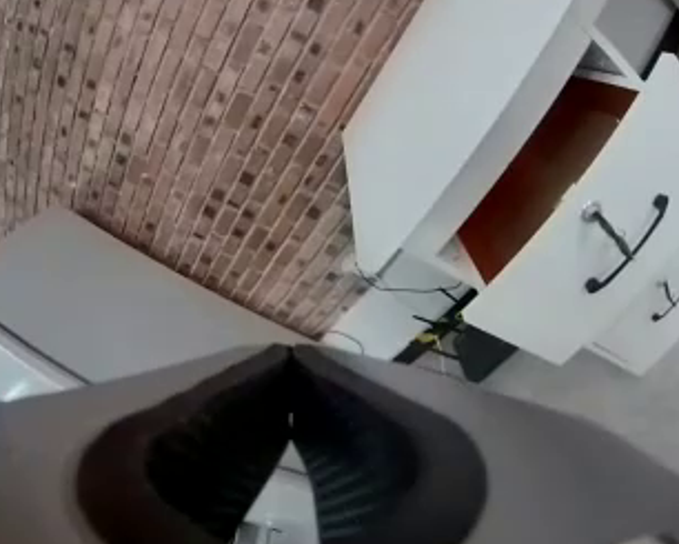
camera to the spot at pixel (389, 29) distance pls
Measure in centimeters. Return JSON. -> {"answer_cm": 71.0}
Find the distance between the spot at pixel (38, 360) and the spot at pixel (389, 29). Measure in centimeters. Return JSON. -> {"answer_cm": 124.6}
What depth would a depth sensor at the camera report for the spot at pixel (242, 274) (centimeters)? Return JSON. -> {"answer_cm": 121.9}
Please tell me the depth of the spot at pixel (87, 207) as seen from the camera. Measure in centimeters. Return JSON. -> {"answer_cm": 105.3}
